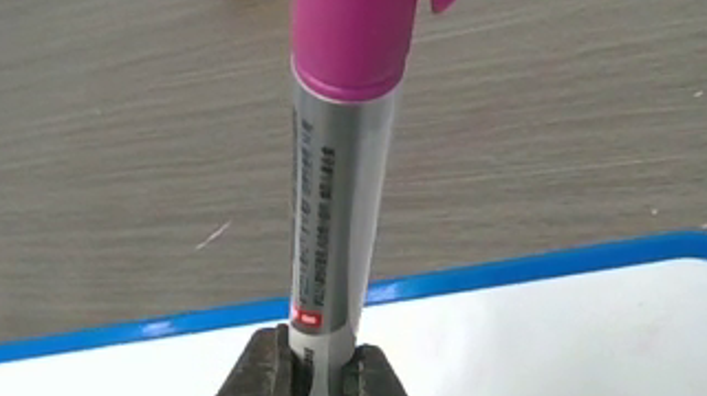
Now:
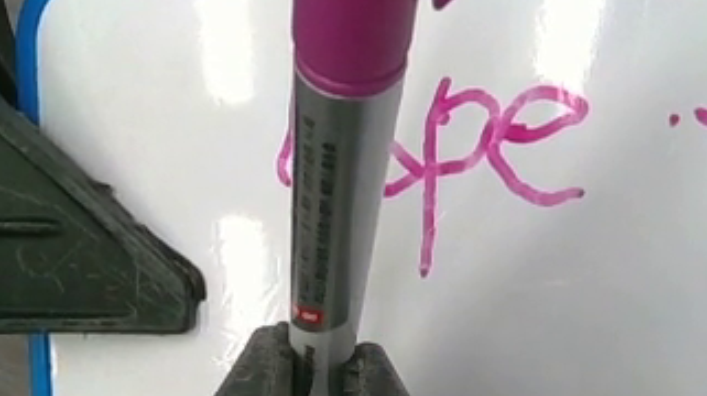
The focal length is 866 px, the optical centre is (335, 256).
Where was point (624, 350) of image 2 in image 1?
out of view
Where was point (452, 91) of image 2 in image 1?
hidden
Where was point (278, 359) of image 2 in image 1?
on the gripper
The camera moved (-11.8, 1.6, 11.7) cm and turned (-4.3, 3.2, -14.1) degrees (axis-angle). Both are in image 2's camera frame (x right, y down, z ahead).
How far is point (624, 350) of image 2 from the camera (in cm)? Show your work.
Same point in image 1: out of view, so can't triangulate
Depth ≈ 16.4 cm
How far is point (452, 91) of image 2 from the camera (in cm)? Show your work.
Same point in image 1: hidden, so can't triangulate
Depth ≈ 17.1 cm
